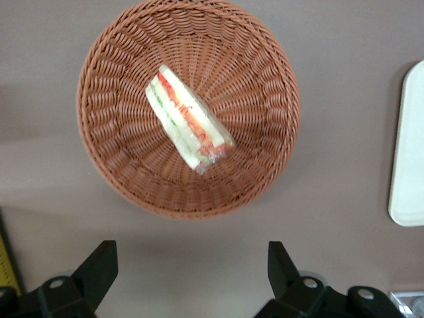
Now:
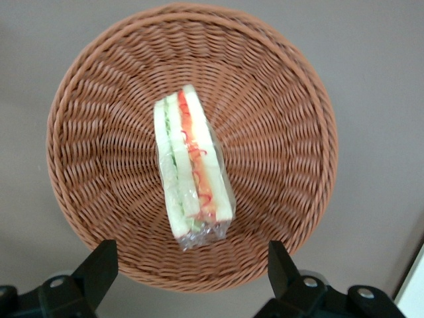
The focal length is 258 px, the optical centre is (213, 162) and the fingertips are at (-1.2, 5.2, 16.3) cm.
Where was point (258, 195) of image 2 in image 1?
[250, 124]
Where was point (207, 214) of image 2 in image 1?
[207, 145]
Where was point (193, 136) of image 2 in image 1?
[179, 100]
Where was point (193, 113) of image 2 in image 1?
[172, 84]
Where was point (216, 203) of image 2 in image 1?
[210, 135]
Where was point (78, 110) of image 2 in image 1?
[96, 119]
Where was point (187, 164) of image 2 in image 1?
[182, 120]
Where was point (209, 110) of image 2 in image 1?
[186, 77]
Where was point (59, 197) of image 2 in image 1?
[112, 184]
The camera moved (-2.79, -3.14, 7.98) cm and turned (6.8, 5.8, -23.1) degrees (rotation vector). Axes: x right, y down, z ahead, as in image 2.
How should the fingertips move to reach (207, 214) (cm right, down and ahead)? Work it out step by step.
Match in image 1: (207, 145)
Lens distortion: small
Corrected for the turn = (207, 145) rotated by (-6.8, -5.8, 23.1) degrees = (183, 169)
Shift in y = 169 - 214 = -45 px
Pixels from centre = 169 - 162 = 7 px
Depth = (focal length · move down - pixels from centre · move ahead) / shift = (258 · (-3.14) - 7 · 7.98) / (-45) = (-810.12 - 55.86) / (-45) = -865.98 / (-45) = 19.2 cm
Right of the camera = (x - centre x) · depth / focal length = (207 - 213) · 19.2 / 258 = -0.4 cm
Down from the camera = (y - centre y) · depth / focal length = (214 - 162) · 19.2 / 258 = 3.9 cm
Offset = (right, down, depth) - fingertips = (-0.4, 3.9, 19.2) - (-1.2, 5.2, 16.3) = (0.8, -1.3, 2.9) cm
Would the fingertips close on that exact spot? no
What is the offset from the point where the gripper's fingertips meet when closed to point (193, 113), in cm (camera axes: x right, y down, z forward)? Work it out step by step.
Match in image 1: (172, 84)
Lens distortion: small
Corrected for the turn = (172, 84) rotated by (-6.8, -5.8, 23.1) degrees = (175, 100)
Shift in x = 175 - 193 = -18 px
Pixels from centre = 175 - 213 = -38 px
Depth = (focal length · move right - pixels from centre · move ahead) / shift = (258 · (-2.79) - (-38) · 7.98) / (-18) = (-719.82 - (-303.24)) / (-18) = -416.58 / (-18) = 23.1 cm
Right of the camera = (x - centre x) · depth / focal length = (193 - 213) · 23.1 / 258 = -1.8 cm
Down from the camera = (y - centre y) · depth / focal length = (113 - 162) · 23.1 / 258 = -4.4 cm
Offset = (right, down, depth) - fingertips = (-1.8, -4.4, 23.1) - (-1.2, 5.2, 16.3) = (-0.6, -9.6, 6.8) cm
Would the fingertips close on that exact spot? no
